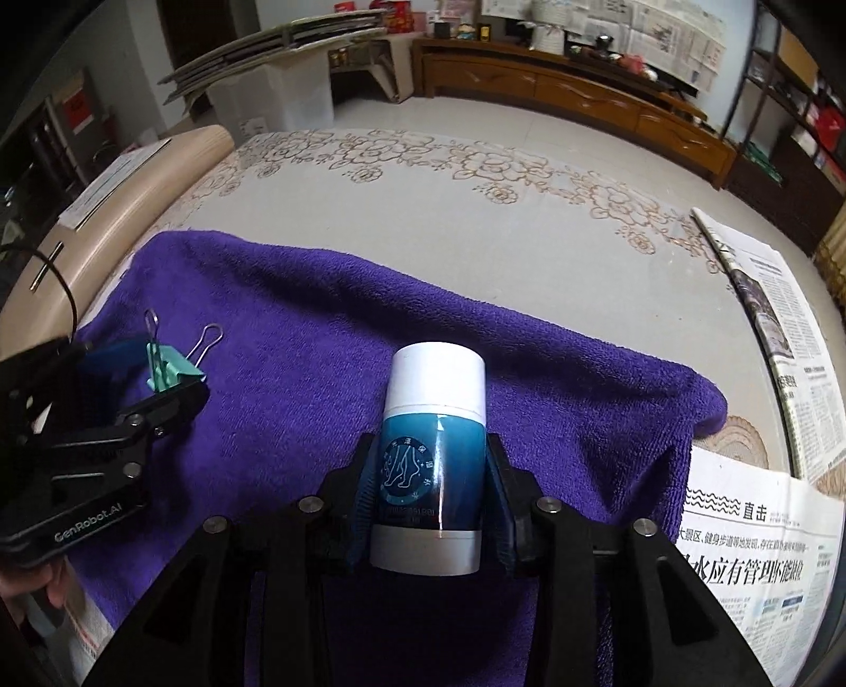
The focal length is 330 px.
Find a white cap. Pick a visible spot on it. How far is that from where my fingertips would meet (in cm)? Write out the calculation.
Where the fingertips would meet: pixel (431, 450), depth ~ 12.9 cm
White cap: pixel (439, 378), depth ~ 10.3 cm
Forward = object depth - fingertip depth = 10.3 - 12.9 = -2.6 cm
Right of the fingertips ~ 0.2 cm
Down from the fingertips ~ -3.1 cm
Total distance = sqrt(forward**2 + right**2 + down**2) = sqrt((-2.6)**2 + 0.2**2 + (-3.1)**2) = 4.1 cm
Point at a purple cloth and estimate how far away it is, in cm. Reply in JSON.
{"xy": [603, 420], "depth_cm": 11.9}
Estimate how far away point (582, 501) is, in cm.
11.4
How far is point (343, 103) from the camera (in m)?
1.437
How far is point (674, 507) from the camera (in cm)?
8.2
